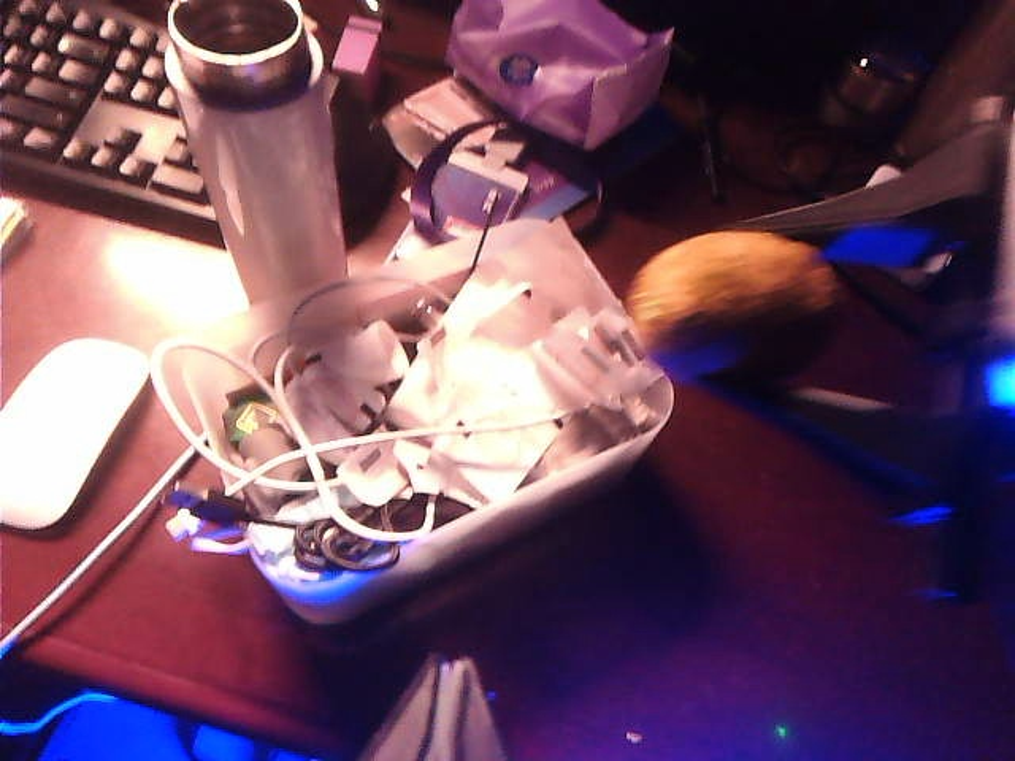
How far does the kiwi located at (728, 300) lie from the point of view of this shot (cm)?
23 cm.
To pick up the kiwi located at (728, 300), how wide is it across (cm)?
7 cm.
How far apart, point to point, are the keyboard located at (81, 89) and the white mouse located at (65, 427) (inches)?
10 in.
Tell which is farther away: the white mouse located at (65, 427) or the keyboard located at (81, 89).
The keyboard.
